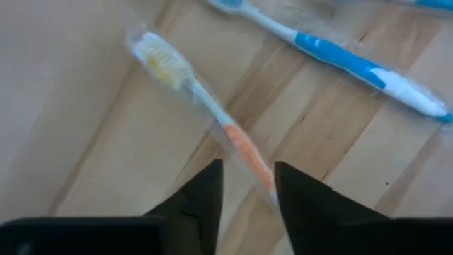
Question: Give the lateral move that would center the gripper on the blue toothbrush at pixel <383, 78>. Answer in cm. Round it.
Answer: 8 centimetres to the right

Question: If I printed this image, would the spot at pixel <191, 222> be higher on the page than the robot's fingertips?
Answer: no

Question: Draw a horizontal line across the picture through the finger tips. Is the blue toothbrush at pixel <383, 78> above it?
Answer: yes

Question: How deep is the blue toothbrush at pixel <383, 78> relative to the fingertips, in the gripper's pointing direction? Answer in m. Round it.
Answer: 0.04 metres

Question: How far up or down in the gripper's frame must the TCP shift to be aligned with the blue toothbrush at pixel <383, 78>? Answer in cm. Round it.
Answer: 4 centimetres up

